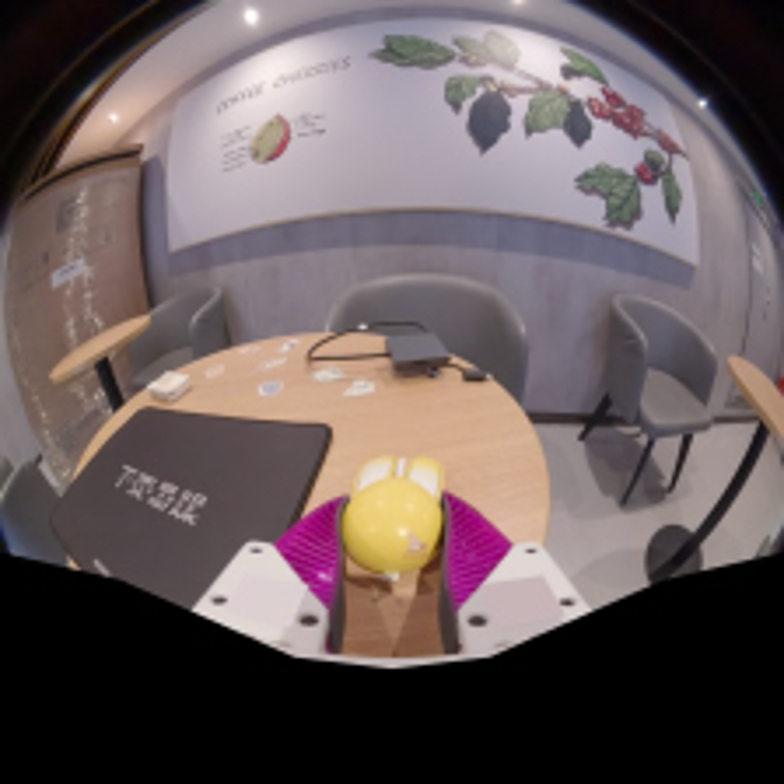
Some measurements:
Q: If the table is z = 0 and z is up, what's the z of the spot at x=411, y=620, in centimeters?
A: about 0.0 cm
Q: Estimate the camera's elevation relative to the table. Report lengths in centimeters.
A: about 17.8 cm
